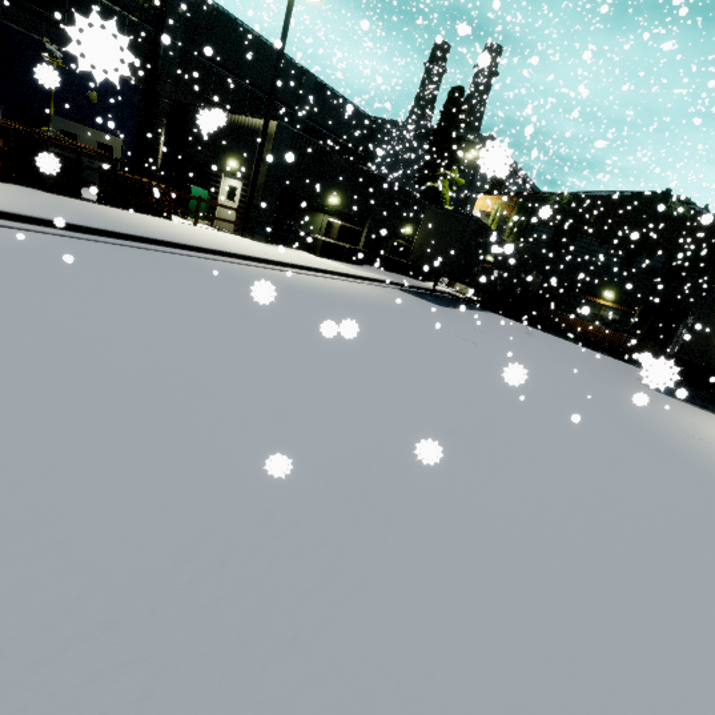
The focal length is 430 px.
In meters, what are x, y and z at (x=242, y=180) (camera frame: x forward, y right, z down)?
(20.22, -5.21, -8.08)

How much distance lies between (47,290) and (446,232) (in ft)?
55.8

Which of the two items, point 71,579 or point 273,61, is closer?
point 71,579

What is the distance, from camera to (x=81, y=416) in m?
3.63

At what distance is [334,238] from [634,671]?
71.5 ft

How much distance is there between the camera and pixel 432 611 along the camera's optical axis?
266cm

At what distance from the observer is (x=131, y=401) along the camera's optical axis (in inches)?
161

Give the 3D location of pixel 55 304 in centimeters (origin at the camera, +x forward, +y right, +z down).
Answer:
(587, -402, -69)

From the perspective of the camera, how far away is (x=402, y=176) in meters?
55.8

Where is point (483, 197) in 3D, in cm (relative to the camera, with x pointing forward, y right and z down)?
(3433, 1014, -1265)

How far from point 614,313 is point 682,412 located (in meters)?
18.9

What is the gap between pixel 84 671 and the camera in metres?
1.83

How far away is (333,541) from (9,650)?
179 centimetres

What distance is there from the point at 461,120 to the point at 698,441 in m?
31.2

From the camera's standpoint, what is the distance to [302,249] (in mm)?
22659

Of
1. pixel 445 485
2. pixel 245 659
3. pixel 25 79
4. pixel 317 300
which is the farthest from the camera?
pixel 25 79

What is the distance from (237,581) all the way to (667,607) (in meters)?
3.51

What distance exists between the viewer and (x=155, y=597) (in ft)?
7.37

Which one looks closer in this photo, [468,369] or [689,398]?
[468,369]

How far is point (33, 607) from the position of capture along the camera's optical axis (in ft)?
6.66

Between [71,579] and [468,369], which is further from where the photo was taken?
[468,369]

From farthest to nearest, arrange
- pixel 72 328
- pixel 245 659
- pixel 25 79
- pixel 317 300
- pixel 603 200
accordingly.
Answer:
pixel 603 200
pixel 25 79
pixel 317 300
pixel 72 328
pixel 245 659

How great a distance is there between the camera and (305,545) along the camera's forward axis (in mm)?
2909
